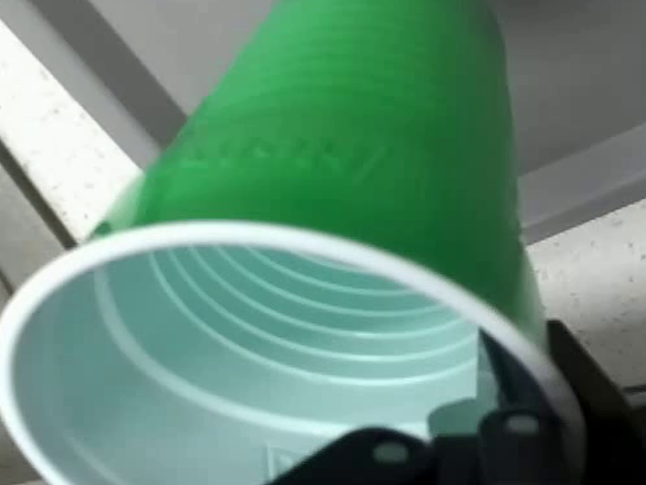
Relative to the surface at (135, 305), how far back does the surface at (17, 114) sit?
15 cm
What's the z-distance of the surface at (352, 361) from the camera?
20 cm
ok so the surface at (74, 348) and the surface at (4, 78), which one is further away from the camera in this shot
the surface at (4, 78)
